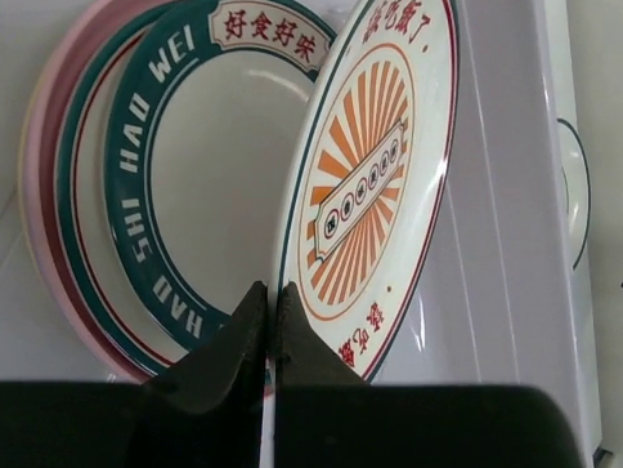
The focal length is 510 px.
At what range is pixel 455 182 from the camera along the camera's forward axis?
0.354m

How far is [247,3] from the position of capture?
223 millimetres

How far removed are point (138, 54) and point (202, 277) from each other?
99 mm

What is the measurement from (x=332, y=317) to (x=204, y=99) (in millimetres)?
112

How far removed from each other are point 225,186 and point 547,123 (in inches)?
7.76

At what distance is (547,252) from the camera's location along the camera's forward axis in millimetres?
331

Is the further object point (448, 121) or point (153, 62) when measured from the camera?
point (448, 121)

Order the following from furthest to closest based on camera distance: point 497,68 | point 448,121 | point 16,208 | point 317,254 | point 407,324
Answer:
point 407,324 > point 497,68 > point 448,121 > point 16,208 > point 317,254

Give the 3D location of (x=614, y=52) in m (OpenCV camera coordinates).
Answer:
(0.364, -0.218, 0.615)

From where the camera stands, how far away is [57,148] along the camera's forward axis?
168 mm

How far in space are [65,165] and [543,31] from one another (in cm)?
27.2

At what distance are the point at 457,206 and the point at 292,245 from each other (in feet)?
0.783

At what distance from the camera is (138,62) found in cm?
18.5

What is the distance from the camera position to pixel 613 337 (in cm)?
71.6

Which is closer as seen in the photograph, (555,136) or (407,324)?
(555,136)

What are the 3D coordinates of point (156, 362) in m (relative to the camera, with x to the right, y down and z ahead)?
(-0.061, 0.051, 0.197)

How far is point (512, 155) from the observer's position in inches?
12.75

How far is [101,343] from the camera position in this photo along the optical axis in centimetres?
18.1

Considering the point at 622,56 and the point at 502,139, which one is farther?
the point at 622,56

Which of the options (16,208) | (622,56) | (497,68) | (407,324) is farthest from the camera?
(622,56)

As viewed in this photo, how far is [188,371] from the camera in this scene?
83mm

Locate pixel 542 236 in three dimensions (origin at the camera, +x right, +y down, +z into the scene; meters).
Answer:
(0.149, 0.002, 0.330)

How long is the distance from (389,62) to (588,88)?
57.3 centimetres
